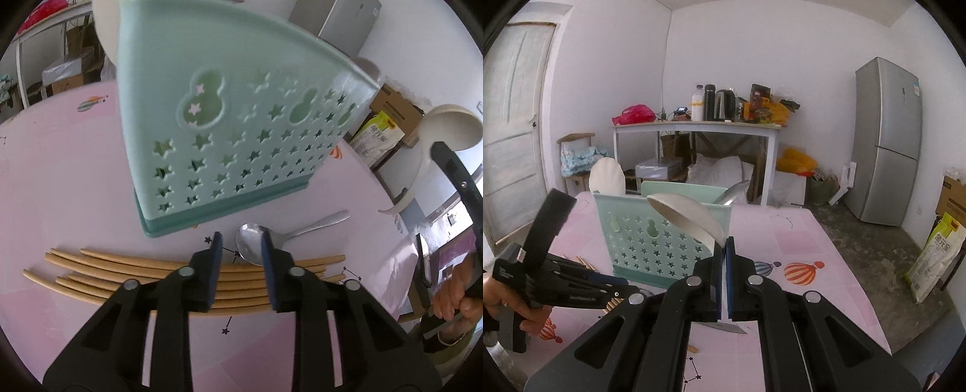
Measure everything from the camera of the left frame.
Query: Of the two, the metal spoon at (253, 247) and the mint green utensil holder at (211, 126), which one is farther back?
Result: metal spoon
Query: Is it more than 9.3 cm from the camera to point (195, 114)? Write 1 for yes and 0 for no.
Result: 0
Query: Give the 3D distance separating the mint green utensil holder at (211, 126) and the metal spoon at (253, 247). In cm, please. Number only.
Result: 10.1
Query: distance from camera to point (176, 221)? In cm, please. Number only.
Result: 13.5
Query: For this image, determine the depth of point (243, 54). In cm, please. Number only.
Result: 5.7
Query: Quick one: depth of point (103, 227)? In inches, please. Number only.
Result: 4.6
